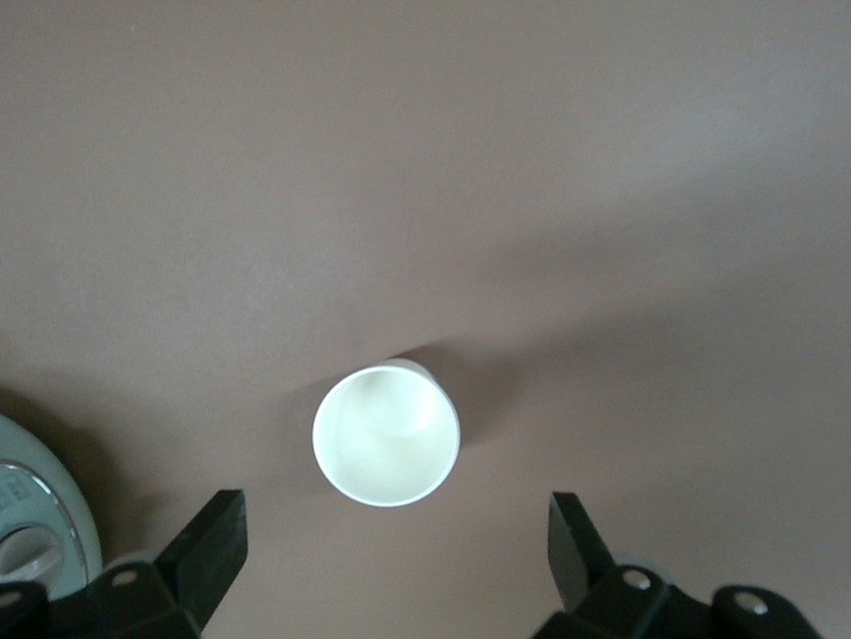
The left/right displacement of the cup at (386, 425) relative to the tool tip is 2.0 centimetres to the left.
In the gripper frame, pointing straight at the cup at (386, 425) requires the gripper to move down.
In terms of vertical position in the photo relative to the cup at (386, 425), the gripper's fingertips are further down.
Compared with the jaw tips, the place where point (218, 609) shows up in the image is lower.
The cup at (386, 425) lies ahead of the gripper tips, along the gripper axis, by 18.5 centimetres.
